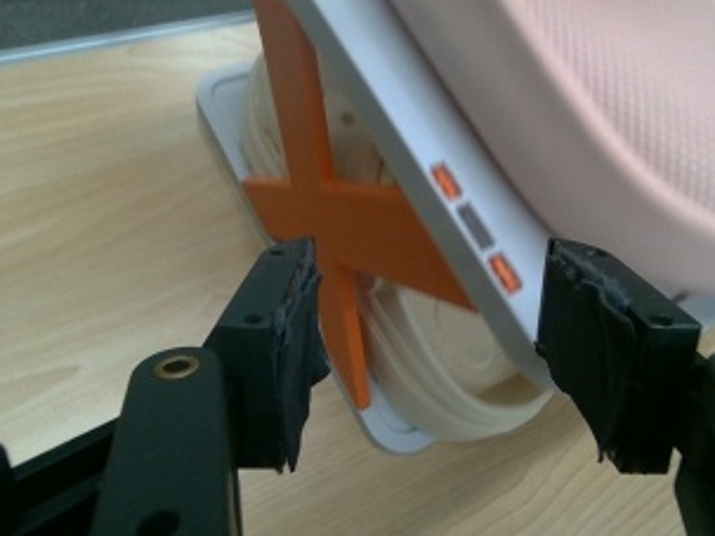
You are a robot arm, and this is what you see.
depth at pixel (107, 140)	0.305 m
the orange cross brace @ (345, 225) to pixel (135, 263) dist	0.149 m
measured distance pixel (388, 197) to pixel (404, 90)	0.030 m
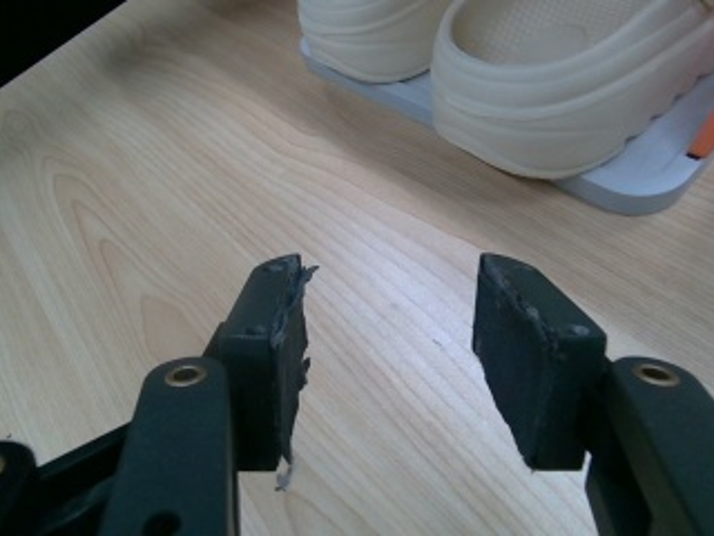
depth at the beige slippers @ (572, 90)	0.172 m
pixel (224, 249) to the beige slippers @ (572, 90) dist	0.174 m
measured distance pixel (371, 398) to pixel (126, 295)	0.146 m
